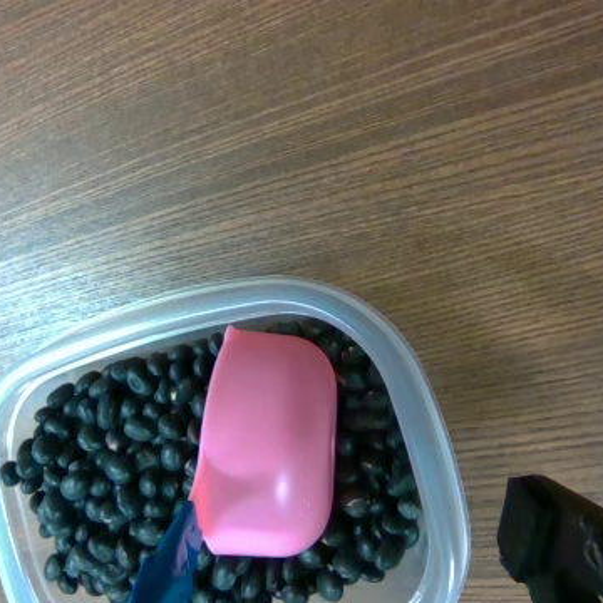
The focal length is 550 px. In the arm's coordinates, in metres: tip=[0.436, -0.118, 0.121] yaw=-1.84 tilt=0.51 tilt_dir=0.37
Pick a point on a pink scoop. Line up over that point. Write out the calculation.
Pink scoop: pixel (262, 496)
Spot straight below the gripper: (335, 404)
Offset right in the image: about -0.017 m
Offset up in the image: about -0.023 m
Image right, in the arm's axes = (cos(yaw), sin(yaw)) = (cos(-1.84), sin(-1.84)) = (-0.266, -0.964)
Image up, in the arm's axes = (-sin(yaw), cos(yaw)) = (0.964, -0.266)
Move = offset right * image right + offset up * image up = -0.017 * (-0.266, -0.964) + (-0.023) * (0.964, -0.266) = (-0.018, 0.023) m
Target = tip + move = (0.436, -0.118) + (-0.018, 0.023) = (0.418, -0.095) m
Length of the move = sqrt((-0.018)^2 + 0.023^2) = 0.029 m
Lined up before moving (within 0.02 m)? 0.029 >= 0.02, so no
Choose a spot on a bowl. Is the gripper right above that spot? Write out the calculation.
Bowl: pixel (156, 324)
Spot straight below the gripper: (335, 404)
Offset right in the image: about -0.053 m
Offset up in the image: about 0.025 m
Image right, in the arm's axes = (cos(yaw), sin(yaw)) = (cos(-1.84), sin(-1.84)) = (-0.266, -0.964)
Image up, in the arm's axes = (-sin(yaw), cos(yaw)) = (0.964, -0.266)
Move = offset right * image right + offset up * image up = -0.053 * (-0.266, -0.964) + 0.025 * (0.964, -0.266) = (0.038, 0.044) m
Target = tip + move = (0.436, -0.118) + (0.038, 0.044) = (0.474, -0.074) m
Length of the move = sqrt(0.038^2 + 0.044^2) = 0.058 m
Lined up (within 0.02 m)? 0.058 >= 0.02, so no
